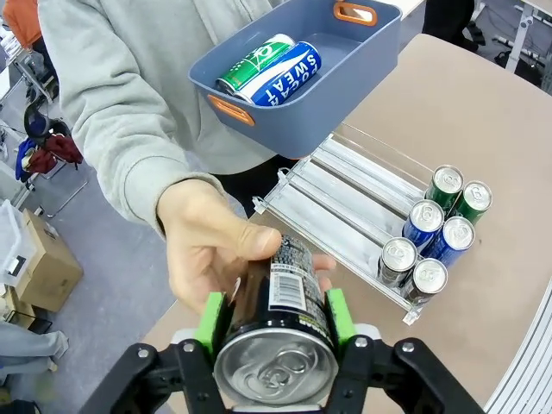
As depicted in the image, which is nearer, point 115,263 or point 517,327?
point 517,327

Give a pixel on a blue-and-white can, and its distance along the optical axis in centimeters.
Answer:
[280,74], 38.3 centimeters

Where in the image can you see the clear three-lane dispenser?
(344, 203)

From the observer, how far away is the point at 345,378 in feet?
0.277

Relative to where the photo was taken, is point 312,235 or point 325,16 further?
point 312,235

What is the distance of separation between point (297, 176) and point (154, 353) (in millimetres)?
575

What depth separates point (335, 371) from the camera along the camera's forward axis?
0.349ft

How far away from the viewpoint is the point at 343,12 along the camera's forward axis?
44.0 cm

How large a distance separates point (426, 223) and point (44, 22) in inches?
25.04

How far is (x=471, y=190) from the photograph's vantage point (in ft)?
1.362

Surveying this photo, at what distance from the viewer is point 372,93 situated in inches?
28.23

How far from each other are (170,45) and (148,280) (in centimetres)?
149.0

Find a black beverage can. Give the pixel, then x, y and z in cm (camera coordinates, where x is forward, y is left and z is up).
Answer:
[279,333], at (10.2, -0.1, -4.3)

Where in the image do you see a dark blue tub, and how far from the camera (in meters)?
[297,74], 0.396 meters

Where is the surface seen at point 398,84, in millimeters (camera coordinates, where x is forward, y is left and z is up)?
(714, -312, 321)

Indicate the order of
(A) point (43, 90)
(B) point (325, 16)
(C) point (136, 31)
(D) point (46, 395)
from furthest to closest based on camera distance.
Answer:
(A) point (43, 90)
(D) point (46, 395)
(B) point (325, 16)
(C) point (136, 31)

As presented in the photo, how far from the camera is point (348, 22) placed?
0.445 metres

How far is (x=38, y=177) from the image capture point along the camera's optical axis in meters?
2.369

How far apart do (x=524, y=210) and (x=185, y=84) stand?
0.704 m

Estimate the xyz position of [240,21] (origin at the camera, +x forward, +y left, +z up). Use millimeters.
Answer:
(439, 60, 305)

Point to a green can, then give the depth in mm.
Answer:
(254, 65), 395 mm

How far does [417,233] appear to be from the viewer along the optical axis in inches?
16.67
